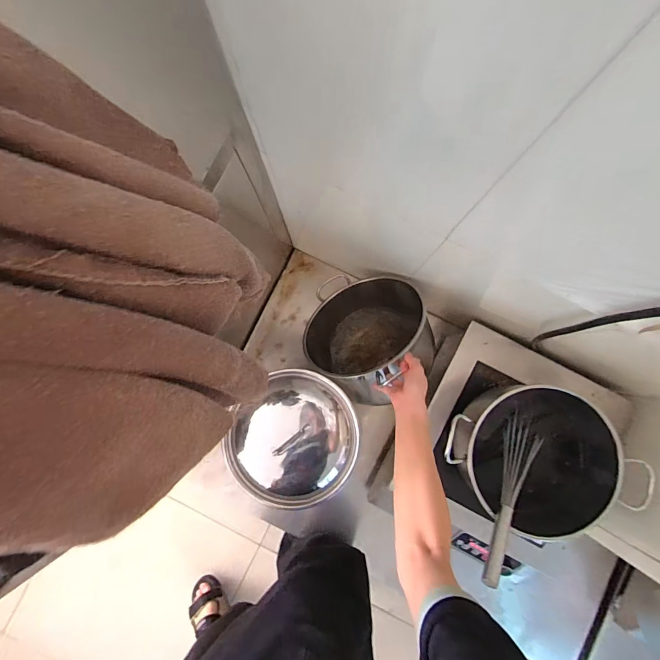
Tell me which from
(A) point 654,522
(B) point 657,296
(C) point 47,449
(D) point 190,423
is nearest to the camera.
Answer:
(C) point 47,449

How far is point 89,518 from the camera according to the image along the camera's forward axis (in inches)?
7.04

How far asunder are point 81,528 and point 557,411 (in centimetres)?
85.6

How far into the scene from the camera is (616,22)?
1.658ft

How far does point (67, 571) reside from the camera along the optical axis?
3.952ft

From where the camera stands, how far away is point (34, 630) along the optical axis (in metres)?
1.18

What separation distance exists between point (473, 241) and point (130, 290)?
0.82 metres

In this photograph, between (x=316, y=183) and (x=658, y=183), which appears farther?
(x=316, y=183)

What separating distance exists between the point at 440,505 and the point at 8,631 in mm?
1491

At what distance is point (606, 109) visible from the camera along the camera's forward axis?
1.810ft

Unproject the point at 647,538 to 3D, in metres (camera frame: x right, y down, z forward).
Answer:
(0.586, 0.385, 0.692)

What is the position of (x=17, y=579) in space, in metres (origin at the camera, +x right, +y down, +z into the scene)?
(-0.385, 0.307, 0.461)

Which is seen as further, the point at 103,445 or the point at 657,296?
the point at 657,296

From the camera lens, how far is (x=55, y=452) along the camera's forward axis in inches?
6.00

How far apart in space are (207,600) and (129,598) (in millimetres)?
298

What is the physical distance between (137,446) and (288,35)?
920mm

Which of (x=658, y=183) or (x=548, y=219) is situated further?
(x=548, y=219)

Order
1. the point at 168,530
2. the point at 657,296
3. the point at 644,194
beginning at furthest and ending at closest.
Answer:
1. the point at 168,530
2. the point at 644,194
3. the point at 657,296

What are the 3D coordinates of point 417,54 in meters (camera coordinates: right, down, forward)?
(0.175, -0.551, 0.749)

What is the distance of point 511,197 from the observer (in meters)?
0.76

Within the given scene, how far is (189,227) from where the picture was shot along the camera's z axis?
21.3 cm

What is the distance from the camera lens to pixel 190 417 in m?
0.23

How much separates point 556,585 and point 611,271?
0.80 metres
